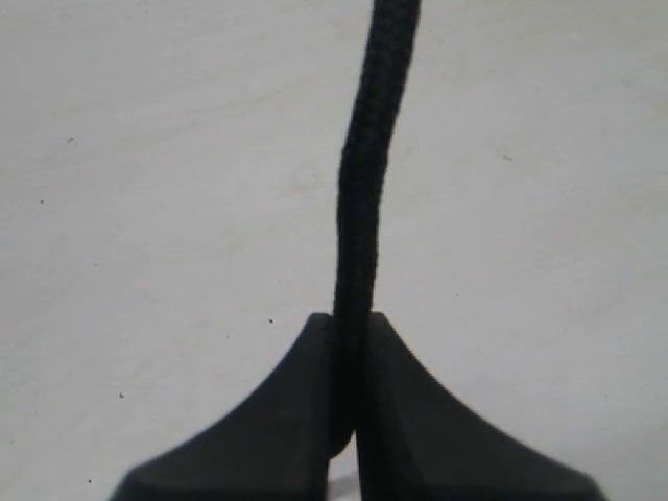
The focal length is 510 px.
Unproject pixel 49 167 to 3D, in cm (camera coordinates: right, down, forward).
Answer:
(-14.6, -3.2, 26.7)

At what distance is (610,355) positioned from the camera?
0.665ft

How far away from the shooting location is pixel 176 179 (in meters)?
0.26

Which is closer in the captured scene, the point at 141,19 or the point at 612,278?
the point at 612,278

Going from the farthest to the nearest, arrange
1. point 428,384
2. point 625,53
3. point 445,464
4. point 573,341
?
1. point 625,53
2. point 573,341
3. point 428,384
4. point 445,464

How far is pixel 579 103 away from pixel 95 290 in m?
0.25

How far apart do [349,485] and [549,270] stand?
12.0cm

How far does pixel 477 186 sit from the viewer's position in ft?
0.81

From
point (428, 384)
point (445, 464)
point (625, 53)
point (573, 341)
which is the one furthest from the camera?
point (625, 53)

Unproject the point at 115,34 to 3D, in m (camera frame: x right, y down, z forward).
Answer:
(-0.133, -0.119, 0.317)

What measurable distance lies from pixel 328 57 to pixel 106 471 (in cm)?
22.9

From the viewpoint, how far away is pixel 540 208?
0.779ft

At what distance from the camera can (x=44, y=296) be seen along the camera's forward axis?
230 millimetres

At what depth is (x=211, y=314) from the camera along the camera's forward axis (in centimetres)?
22.1

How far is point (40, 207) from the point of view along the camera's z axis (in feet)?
0.84

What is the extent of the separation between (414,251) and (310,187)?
0.198ft

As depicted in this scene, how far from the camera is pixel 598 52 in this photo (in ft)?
0.93

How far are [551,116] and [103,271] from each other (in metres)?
0.23

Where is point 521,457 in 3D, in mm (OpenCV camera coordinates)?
(22, 27, 61)

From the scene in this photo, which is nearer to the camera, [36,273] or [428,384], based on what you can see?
[428,384]

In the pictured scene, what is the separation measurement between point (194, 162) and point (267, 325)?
98 millimetres

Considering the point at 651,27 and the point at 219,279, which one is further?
the point at 651,27

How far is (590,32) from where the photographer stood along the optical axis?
293 mm
